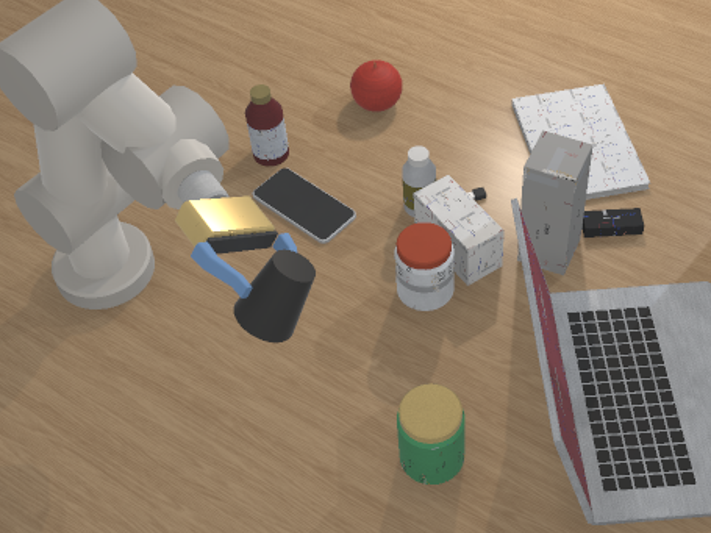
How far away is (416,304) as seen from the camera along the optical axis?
4.851ft

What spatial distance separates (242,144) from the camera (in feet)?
5.649

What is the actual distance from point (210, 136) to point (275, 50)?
57.9 centimetres

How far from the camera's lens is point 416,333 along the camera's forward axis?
1472 millimetres

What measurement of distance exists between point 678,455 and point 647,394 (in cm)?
9.0

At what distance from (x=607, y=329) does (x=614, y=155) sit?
1.064 ft

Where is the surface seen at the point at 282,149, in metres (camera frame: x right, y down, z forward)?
(-0.112, -0.180, 1.671)

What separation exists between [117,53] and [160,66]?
0.679 m

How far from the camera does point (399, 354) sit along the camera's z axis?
145.4 centimetres

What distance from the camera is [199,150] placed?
51.00 inches

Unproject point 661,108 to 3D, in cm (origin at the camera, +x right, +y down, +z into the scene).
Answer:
(48.8, -25.1, 170.9)

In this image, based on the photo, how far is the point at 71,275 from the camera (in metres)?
1.533

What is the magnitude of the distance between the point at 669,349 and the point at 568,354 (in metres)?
0.133

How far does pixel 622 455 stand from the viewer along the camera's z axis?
1.322m

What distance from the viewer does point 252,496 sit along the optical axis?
52.78 inches

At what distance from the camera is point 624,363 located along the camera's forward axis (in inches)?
55.25

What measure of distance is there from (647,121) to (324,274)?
578 millimetres

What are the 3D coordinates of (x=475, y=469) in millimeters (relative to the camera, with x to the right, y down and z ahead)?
(148, 249, 1340)
